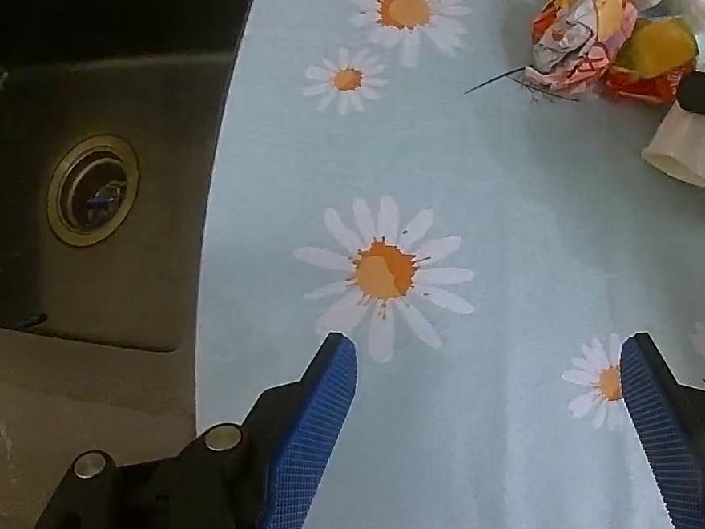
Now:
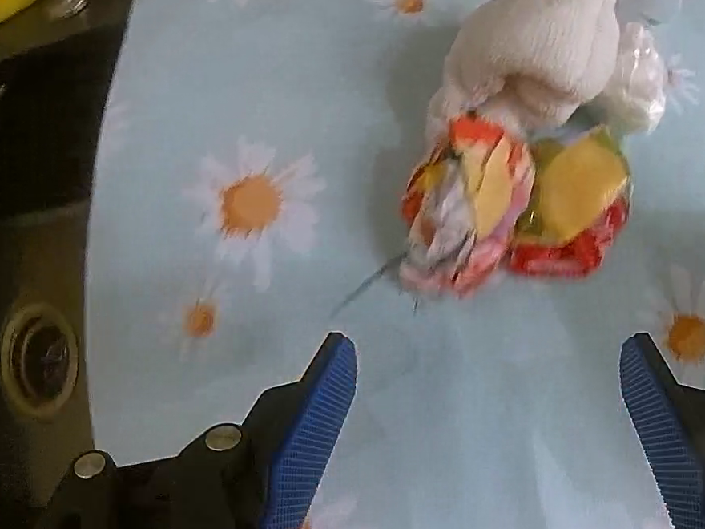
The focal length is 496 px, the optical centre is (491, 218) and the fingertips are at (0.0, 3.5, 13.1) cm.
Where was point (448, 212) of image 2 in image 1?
[579, 17]
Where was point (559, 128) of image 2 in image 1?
[650, 9]
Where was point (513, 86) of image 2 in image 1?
out of view
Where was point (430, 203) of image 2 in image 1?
[565, 13]
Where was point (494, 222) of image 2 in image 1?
[608, 35]
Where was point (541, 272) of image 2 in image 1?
[630, 95]
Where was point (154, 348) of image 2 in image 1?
[301, 94]
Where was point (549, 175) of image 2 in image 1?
[640, 36]
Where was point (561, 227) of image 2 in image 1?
[648, 68]
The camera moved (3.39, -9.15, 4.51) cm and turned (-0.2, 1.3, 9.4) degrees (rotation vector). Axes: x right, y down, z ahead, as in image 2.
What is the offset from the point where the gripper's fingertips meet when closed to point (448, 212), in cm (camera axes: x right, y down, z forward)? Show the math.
Match in image 1: (579, 17)
Lens distortion: too large to triangulate
Depth by eye: about 15.9 cm
Right of the camera = (x - centre x) * depth / focal length = (448 - 491) * 15.9 / 496 = -1.4 cm
Down from the camera = (y - centre y) * depth / focal length = (212 - 218) * 15.9 / 496 = -0.2 cm
Offset = (right, down, depth) - fingertips = (-1.4, -0.2, 15.9) - (0.0, 3.5, 13.1) = (-1.4, -3.7, 2.8) cm
Between the fingers? no
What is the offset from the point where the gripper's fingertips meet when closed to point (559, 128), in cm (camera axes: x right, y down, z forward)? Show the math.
Match in image 1: (650, 9)
Lens distortion: too large to triangulate
Depth by eye: about 21.6 cm
Right of the camera = (x - centre x) * depth / focal length = (559 - 491) * 21.6 / 496 = 3.0 cm
Down from the camera = (y - centre y) * depth / focal length = (128 - 218) * 21.6 / 496 = -3.9 cm
Offset = (right, down, depth) - fingertips = (3.0, -3.9, 21.6) - (0.0, 3.5, 13.1) = (3.0, -7.4, 8.5) cm
Between the fingers? no
